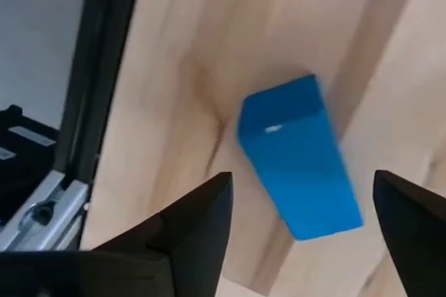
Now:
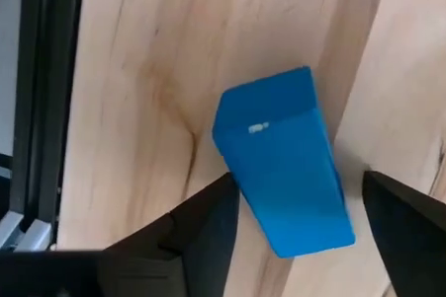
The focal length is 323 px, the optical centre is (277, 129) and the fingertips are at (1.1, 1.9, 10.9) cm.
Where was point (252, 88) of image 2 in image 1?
[271, 94]
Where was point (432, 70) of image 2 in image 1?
[434, 89]
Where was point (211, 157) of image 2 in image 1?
[233, 143]
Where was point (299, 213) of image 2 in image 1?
[310, 195]
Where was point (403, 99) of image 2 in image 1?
[408, 112]
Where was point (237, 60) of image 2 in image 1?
[265, 66]
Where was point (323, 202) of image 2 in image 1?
[333, 191]
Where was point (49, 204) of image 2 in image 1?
[88, 166]
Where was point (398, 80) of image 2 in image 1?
[404, 95]
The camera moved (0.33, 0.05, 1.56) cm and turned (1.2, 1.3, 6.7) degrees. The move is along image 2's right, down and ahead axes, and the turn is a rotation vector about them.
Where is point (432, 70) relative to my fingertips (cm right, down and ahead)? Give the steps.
Match in image 1: (434, 89)
Lens distortion: small
Corrected for the turn = (434, 89) rotated by (-1.2, -1.3, -6.7) degrees = (419, 79)
Parallax in x = 419 − 432 = -13 px
Pixels from centre = 419 − 277 = 142 px
Depth = (focal length × move right − pixels from centre × move ahead) ÷ parallax = (323 × 0.33 − 142 × 1.56) ÷ (-13) = (106.59 − 221.52) ÷ (-13) = -114.93 ÷ (-13) = 8.8 cm
Right of the camera = (x − centre x) × depth ÷ focal length = (432 − 277) × 8.8 ÷ 323 = 4.2 cm
Down from the camera = (y − centre y) × depth ÷ focal length = (70 − 129) × 8.8 ÷ 323 = -1.6 cm
Offset = (right, down, depth) − fingertips = (4.2, -1.6, 8.8) − (1.1, 1.9, 10.9) = (3.1, -3.5, -2.1) cm
Would closing now pinch that exact spot? no
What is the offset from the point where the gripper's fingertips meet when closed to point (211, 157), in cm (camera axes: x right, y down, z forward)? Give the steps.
Match in image 1: (233, 143)
Lens distortion: small
Corrected for the turn = (233, 143) rotated by (-1.2, -1.3, -6.7) degrees = (228, 155)
Parallax in x = 228 − 211 = 17 px
Pixels from centre = 228 − 277 = -49 px
Depth = (focal length × move right − pixels from centre × move ahead) ÷ parallax = (323 × 0.33 − (-49) × 1.56) ÷ 17 = (106.59 − (-76.44)) ÷ 17 = 183.03 ÷ 17 = 10.8 cm
Right of the camera = (x − centre x) × depth ÷ focal length = (211 − 277) × 10.8 ÷ 323 = -2.2 cm
Down from the camera = (y − centre y) × depth ÷ focal length = (157 − 129) × 10.8 ÷ 323 = 0.9 cm
Offset = (right, down, depth) − fingertips = (-2.2, 0.9, 10.8) − (1.1, 1.9, 10.9) = (-3.3, -1.0, -0.1) cm
Would closing now pinch that exact spot? maybe
